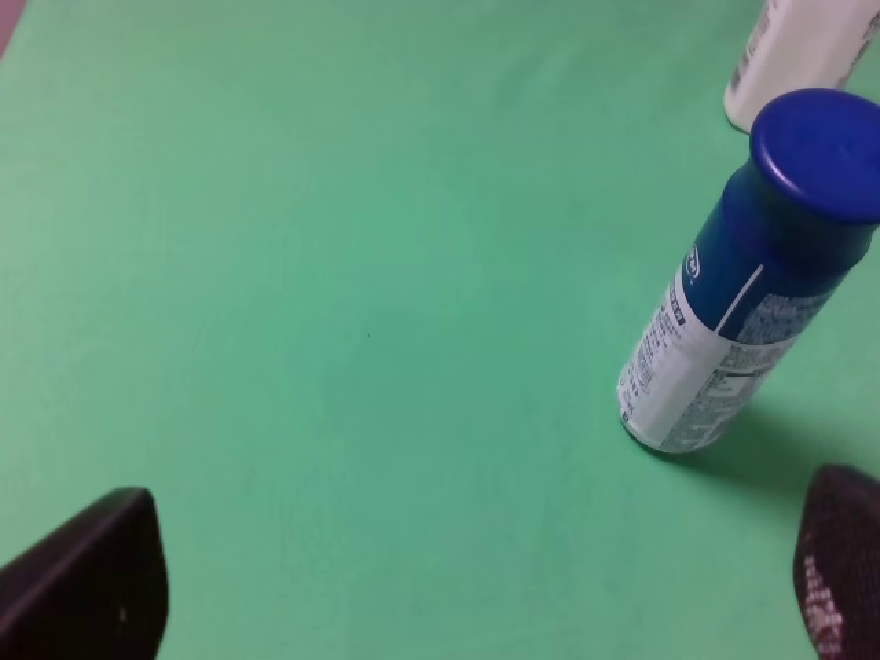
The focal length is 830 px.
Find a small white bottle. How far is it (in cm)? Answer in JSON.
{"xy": [799, 55], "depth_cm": 43.3}
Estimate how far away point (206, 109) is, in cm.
45.9
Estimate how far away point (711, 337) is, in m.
0.29
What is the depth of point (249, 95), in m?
0.47
